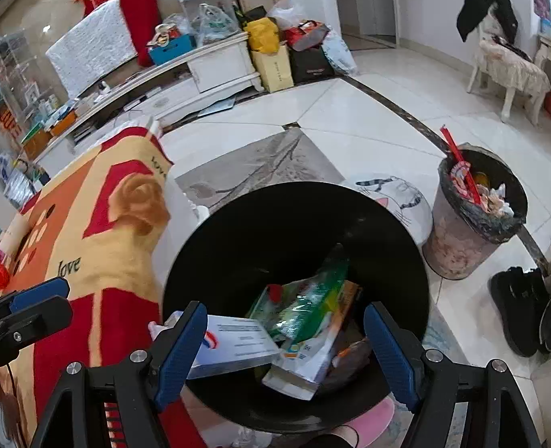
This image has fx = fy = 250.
farther item, point (401,75) vs point (411,50): Point (411,50)
spatial distance point (401,75) to the long white TV cabinet near (208,72): 145 cm
greater camera distance (point (209,402), point (190,165)): Point (190,165)
the long white TV cabinet near (208,72) distance from viewpoint: 142 cm
distance from camera to point (248,126): 131 cm
